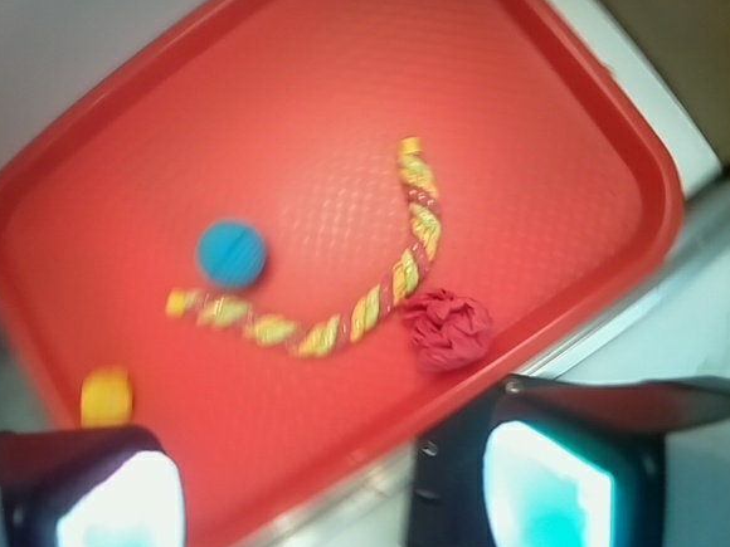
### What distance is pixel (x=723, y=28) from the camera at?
20.8 cm

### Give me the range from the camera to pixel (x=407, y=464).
24.7 cm

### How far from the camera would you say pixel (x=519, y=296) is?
25.5 cm

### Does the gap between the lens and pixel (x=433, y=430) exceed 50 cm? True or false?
false

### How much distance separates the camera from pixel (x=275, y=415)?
25.0 cm

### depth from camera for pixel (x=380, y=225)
25.7 cm

